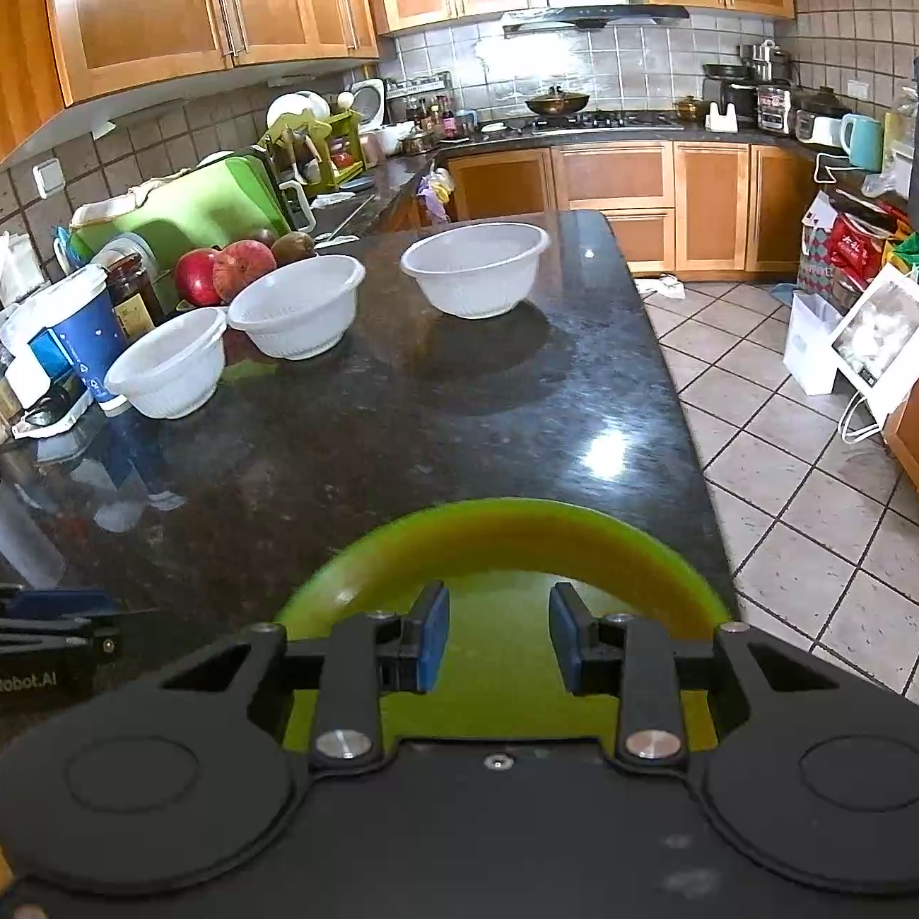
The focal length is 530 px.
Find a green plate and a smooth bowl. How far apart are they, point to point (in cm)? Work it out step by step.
Green plate: pixel (498, 553), depth ≈ 23.7 cm
Smooth bowl: pixel (467, 253), depth ≈ 48.1 cm
Difference in the image plane ≈ 24.9 cm
Depth difference = 48.1 − 23.7 = 24.4 cm
Straight-line distance = √(difference in the image plane² + depth difference²) = √(24.9² + 24.4²) = 34.9 cm
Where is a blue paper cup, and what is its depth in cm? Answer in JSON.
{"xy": [74, 307], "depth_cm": 38.1}
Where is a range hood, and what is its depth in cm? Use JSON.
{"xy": [530, 17], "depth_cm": 188.3}
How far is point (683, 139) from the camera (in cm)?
209.7
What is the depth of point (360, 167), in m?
2.029
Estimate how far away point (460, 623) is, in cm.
22.4
